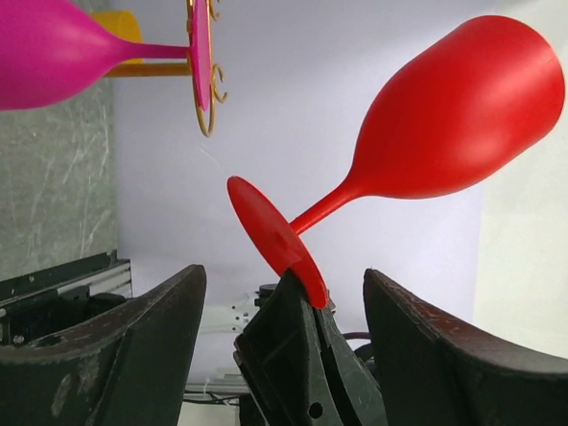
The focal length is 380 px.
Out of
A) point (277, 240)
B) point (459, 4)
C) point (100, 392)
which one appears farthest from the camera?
point (459, 4)

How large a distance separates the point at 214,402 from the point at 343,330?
1.135 feet

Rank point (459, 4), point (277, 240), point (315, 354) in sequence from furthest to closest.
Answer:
point (459, 4), point (315, 354), point (277, 240)

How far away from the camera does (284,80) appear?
2.811ft

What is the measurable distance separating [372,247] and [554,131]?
49.4 centimetres

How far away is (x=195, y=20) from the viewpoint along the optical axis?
0.217 m

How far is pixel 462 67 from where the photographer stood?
0.586ft

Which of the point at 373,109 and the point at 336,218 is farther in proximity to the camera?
the point at 336,218

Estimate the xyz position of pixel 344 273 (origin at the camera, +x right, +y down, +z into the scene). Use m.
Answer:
(0.145, 0.145, 0.892)

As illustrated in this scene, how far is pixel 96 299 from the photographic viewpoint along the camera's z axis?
577 mm

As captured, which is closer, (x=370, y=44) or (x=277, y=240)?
(x=277, y=240)

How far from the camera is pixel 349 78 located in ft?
2.800

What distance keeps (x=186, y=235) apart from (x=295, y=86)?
0.427 meters

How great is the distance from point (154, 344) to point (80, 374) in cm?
3.3

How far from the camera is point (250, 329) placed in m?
0.232

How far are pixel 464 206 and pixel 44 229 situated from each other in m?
0.856

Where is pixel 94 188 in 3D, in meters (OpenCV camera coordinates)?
(-0.378, -0.049, 0.745)

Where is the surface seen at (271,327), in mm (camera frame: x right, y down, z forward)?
(-8, 69, 226)

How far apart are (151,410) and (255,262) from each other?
788mm

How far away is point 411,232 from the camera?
0.883 meters

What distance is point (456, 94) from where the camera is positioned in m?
0.176

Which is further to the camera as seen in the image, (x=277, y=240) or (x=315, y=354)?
(x=315, y=354)

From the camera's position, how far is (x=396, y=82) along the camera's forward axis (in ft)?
0.634
